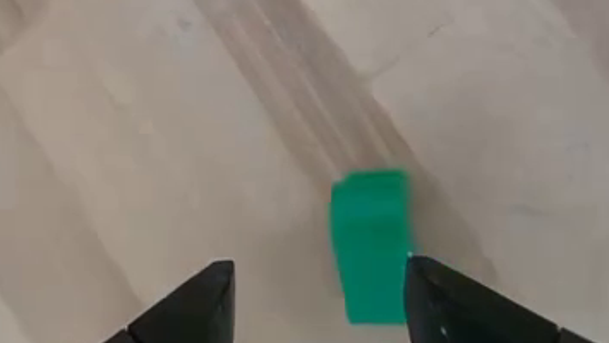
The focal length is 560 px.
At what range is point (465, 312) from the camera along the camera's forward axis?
8.1 centimetres

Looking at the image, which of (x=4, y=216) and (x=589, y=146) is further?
(x=4, y=216)

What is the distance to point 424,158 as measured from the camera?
5.74 inches

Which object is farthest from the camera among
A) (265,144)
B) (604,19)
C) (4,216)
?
(4,216)

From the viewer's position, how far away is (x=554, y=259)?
140 millimetres

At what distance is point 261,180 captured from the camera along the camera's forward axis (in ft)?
0.514

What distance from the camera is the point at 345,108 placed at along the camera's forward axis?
150 millimetres

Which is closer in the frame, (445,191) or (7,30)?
(445,191)

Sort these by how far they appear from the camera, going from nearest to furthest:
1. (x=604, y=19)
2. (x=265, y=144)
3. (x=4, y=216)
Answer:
1. (x=604, y=19)
2. (x=265, y=144)
3. (x=4, y=216)

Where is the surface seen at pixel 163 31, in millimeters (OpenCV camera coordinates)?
(-41, -41, 160)

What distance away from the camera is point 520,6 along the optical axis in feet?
0.451

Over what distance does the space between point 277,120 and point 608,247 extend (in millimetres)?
88

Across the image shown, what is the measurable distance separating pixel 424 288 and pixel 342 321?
2.52 inches

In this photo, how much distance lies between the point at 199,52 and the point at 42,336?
0.362ft

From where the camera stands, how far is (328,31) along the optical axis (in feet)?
0.488

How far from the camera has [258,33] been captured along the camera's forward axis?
0.153 m

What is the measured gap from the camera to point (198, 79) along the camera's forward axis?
15.9cm

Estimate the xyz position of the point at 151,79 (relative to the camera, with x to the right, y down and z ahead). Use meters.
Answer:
(-0.046, -0.027, 0.162)

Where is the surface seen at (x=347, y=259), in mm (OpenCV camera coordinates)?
(10, 21, 135)

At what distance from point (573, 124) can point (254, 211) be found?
8.4cm

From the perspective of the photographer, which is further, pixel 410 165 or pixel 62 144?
pixel 62 144

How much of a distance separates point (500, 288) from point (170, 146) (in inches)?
3.89

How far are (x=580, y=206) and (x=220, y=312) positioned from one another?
0.097 m
